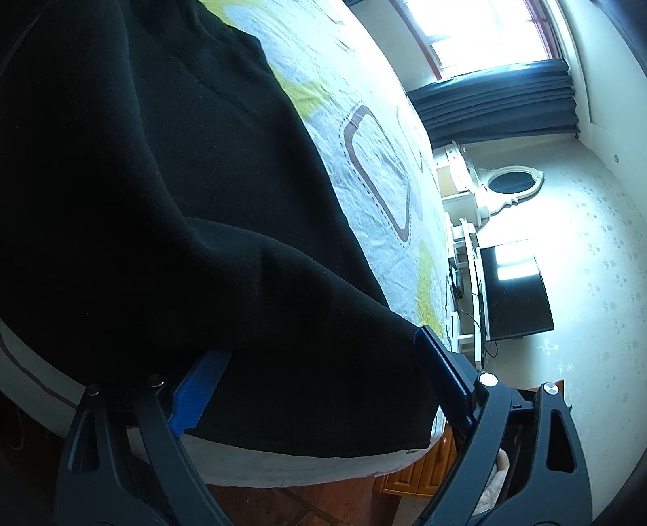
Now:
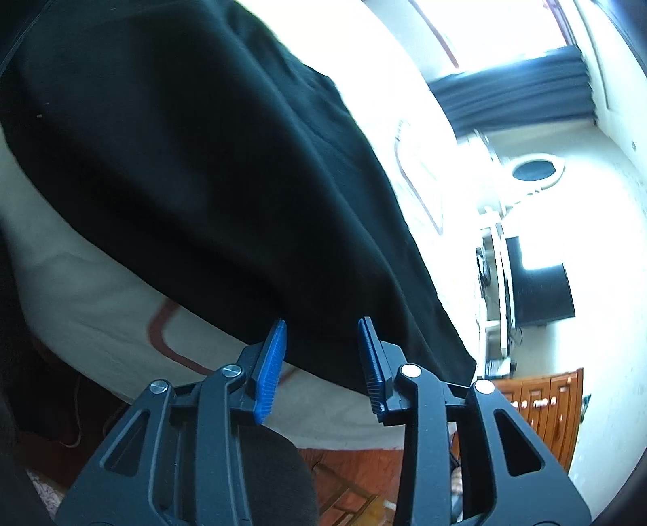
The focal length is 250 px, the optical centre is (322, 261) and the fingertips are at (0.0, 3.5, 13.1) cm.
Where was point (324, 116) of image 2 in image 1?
[233, 74]
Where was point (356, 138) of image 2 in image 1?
[276, 100]
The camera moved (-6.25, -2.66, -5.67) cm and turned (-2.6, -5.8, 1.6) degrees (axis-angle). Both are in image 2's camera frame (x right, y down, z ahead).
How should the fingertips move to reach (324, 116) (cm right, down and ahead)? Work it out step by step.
Match in image 1: (233, 74)
Lens distortion: too large to triangulate
Estimated depth ≈ 18.2 cm
Right of the camera ≈ 0.2 cm
Down from the camera ≈ -12.0 cm
Offset = (right, down, depth) - fingertips = (0.2, -12.0, 18.2) - (0.0, 3.5, 13.1) = (0.2, -15.5, 5.1) cm
Would closing now pinch that exact spot? no
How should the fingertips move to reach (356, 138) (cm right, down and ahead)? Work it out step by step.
Match in image 1: (276, 100)
Lens distortion: too large to triangulate
Estimated depth ≈ 20.0 cm
Right of the camera ≈ 3.0 cm
Down from the camera ≈ -10.9 cm
Offset = (right, down, depth) - fingertips = (3.0, -10.9, 20.0) - (0.0, 3.5, 13.1) = (3.0, -14.4, 6.9) cm
Would closing now pinch that exact spot? no
